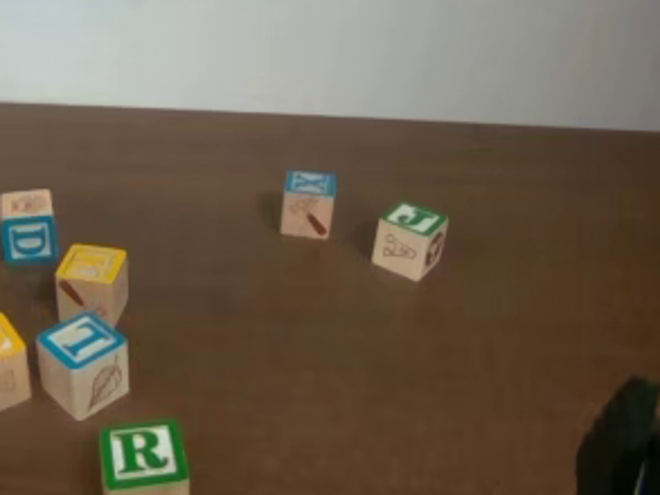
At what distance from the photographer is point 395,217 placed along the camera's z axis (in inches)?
17.51

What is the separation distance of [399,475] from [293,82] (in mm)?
381

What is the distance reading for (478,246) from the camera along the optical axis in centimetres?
48.7

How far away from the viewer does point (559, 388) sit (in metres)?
0.385

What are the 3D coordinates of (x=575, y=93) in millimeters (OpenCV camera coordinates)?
(197, -129, 652)

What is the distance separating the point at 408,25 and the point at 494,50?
7.4 centimetres

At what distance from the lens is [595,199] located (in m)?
0.559

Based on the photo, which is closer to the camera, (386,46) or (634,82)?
(386,46)

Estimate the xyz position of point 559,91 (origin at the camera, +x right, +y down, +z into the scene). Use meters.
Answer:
(0.185, -0.131, 0.649)

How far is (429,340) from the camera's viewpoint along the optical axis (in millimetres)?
401

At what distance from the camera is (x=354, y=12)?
1.938 ft

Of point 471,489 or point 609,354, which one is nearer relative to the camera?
point 471,489

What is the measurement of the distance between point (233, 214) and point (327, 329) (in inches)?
4.88

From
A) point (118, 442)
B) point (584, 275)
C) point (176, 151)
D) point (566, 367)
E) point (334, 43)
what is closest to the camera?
point (118, 442)

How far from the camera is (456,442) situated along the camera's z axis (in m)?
0.345

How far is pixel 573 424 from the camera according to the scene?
365mm

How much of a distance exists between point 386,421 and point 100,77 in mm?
397

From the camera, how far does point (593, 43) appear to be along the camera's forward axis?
0.629 m

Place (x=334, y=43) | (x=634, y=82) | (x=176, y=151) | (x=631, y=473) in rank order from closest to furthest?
(x=631, y=473)
(x=176, y=151)
(x=334, y=43)
(x=634, y=82)

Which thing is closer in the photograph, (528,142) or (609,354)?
(609,354)

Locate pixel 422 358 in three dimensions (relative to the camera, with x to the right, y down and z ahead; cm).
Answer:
(4.3, 5.5, 38.8)

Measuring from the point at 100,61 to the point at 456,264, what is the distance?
335 mm

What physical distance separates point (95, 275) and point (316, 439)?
5.22 inches
